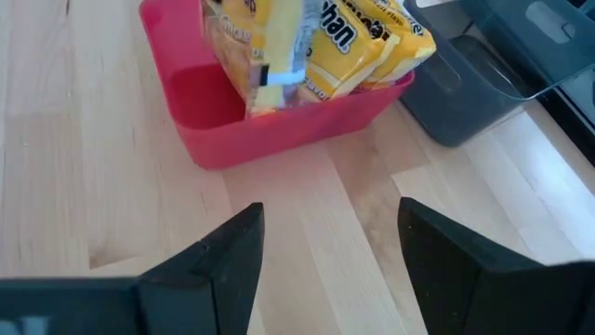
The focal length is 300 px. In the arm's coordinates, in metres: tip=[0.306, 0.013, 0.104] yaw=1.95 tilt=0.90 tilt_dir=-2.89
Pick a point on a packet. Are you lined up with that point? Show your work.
Packet: pixel (348, 52)
Where the gripper would land, going straight down: (286, 279)
Gap right in the picture ≈ 0.025 m
Gap up in the picture ≈ 0.117 m
Picture right, in the arm's axes = (cos(yaw), sin(yaw)) = (cos(1.95), sin(1.95)) = (-0.370, 0.929)
Picture up, in the arm's axes = (-sin(yaw), cos(yaw)) = (-0.929, -0.370)
Move = gap right × picture right + gap up × picture up = 0.025 × (-0.370, 0.929) + 0.117 × (-0.929, -0.370) = (-0.118, -0.020) m
Goal = tip + move = (0.306, 0.013) + (-0.118, -0.020) = (0.188, -0.007) m
Length of the move = √((-0.118)² + (-0.020)²) = 0.120 m
Lined up (within 0.02 m)? 0.120 ≥ 0.02, so no
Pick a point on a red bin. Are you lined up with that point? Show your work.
Red bin: pixel (226, 139)
Where the gripper would land, going straight down: (286, 279)
Gap right in the picture ≈ -0.046 m
Gap up in the picture ≈ 0.074 m
Picture right, in the arm's axes = (cos(yaw), sin(yaw)) = (cos(1.95), sin(1.95)) = (-0.370, 0.929)
Picture up, in the arm's axes = (-sin(yaw), cos(yaw)) = (-0.929, -0.370)
Move = gap right × picture right + gap up × picture up = -0.046 × (-0.370, 0.929) + 0.074 × (-0.929, -0.370) = (-0.052, -0.070) m
Goal = tip + move = (0.306, 0.013) + (-0.052, -0.070) = (0.254, -0.057) m
Length of the move = √((-0.052)² + (-0.070)²) = 0.087 m
Lined up (within 0.02 m)? 0.087 ≥ 0.02, so no
